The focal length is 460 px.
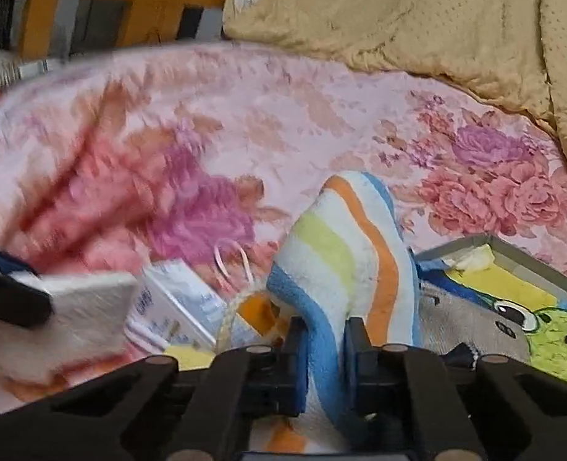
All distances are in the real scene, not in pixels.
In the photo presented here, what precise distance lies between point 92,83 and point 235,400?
375mm

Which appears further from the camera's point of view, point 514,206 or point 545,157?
point 545,157

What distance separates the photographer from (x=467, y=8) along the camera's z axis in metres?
0.806

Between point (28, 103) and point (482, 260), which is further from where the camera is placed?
point (482, 260)

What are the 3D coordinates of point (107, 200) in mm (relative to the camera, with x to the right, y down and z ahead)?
(-121, -20, 298)

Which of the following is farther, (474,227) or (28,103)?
(474,227)

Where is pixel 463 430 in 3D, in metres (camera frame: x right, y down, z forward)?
(0.027, 0.031, 0.062)

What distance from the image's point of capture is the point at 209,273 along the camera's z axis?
0.343 m

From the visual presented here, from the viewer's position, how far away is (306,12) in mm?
930

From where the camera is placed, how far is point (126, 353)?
0.239 metres

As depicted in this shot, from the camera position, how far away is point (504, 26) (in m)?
0.786

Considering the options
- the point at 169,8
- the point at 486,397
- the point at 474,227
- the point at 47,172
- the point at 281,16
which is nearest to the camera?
the point at 486,397

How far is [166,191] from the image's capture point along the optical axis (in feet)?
1.188

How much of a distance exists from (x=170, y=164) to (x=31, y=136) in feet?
0.416

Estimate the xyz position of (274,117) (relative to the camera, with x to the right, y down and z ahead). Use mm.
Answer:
(-13, -149, 591)

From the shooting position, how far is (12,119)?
30.4 cm

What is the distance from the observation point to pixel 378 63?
81.2 centimetres

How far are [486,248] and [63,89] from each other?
18.07 inches

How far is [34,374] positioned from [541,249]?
55.3 centimetres

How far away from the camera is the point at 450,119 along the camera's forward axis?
70.5 cm

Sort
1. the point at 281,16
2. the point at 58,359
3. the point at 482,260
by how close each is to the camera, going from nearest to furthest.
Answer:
the point at 58,359, the point at 482,260, the point at 281,16

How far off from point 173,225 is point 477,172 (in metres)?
0.462

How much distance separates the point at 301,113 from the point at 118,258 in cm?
40.9
